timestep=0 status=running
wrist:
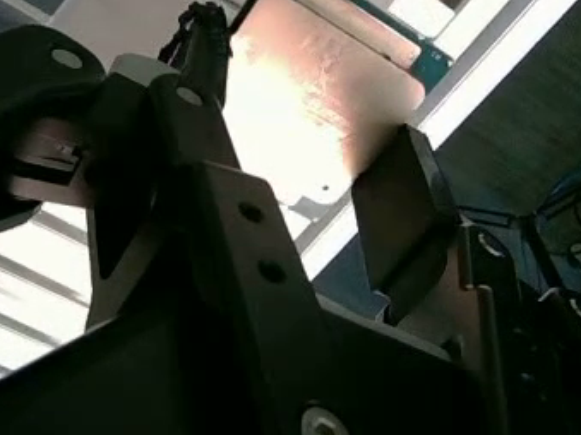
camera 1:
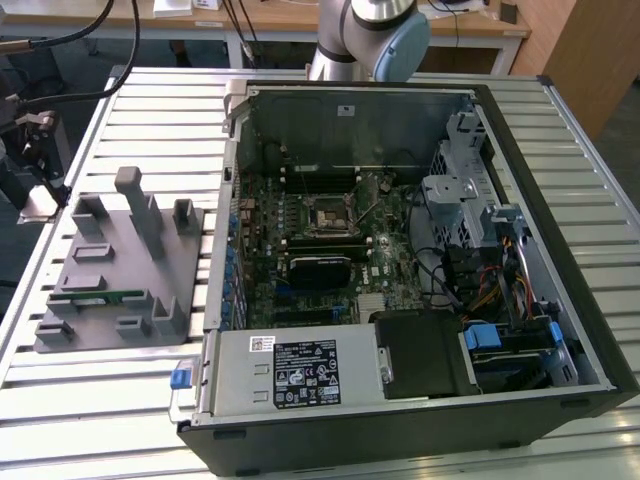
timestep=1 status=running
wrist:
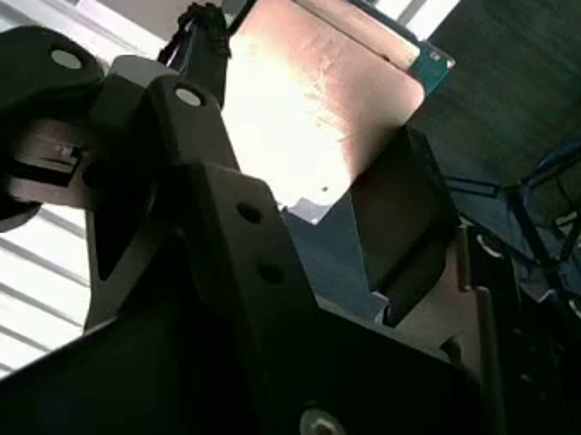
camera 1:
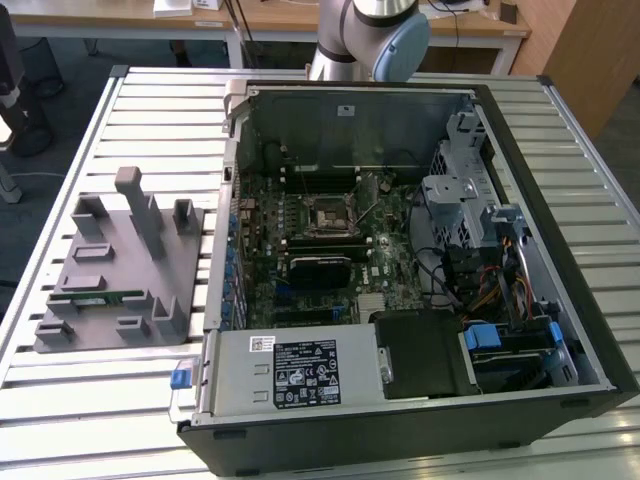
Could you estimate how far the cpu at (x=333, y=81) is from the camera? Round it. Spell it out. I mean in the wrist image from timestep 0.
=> Six inches.
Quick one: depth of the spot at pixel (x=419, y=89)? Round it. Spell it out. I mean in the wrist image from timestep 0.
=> Six inches.
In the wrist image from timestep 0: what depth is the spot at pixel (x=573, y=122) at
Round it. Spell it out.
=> Fifty inches.
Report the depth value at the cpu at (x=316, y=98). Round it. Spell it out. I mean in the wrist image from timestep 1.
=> Six inches.
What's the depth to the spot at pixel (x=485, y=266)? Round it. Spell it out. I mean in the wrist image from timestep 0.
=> Five inches.
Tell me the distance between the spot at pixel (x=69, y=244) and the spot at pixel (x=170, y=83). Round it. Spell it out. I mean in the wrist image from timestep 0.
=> Ten inches.
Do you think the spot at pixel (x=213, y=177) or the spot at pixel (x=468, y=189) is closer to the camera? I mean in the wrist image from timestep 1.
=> The spot at pixel (x=213, y=177).
